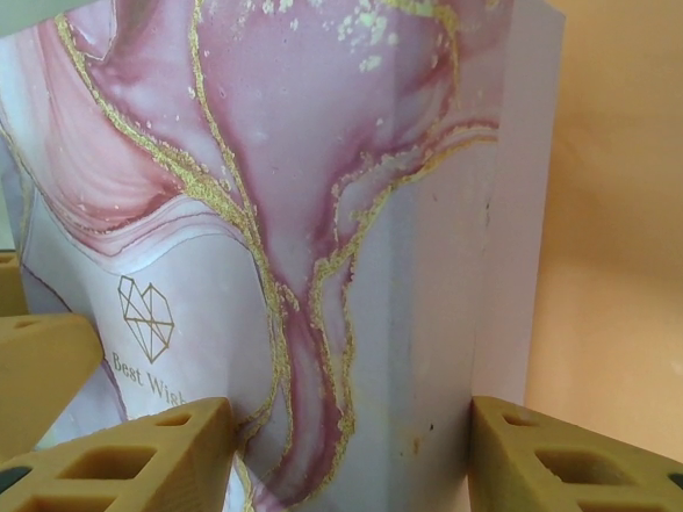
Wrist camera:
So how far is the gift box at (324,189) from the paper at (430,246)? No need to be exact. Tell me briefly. About 16 mm apart.
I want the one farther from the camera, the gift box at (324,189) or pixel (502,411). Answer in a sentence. Pixel (502,411) is farther.
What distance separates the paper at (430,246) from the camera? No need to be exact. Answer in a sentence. The camera is 62 mm from the paper at (430,246).
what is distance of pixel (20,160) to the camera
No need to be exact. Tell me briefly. Maybe 129 mm.
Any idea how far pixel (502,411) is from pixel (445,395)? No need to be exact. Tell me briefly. Roughly 18 mm.
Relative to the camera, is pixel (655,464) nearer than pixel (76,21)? Yes.
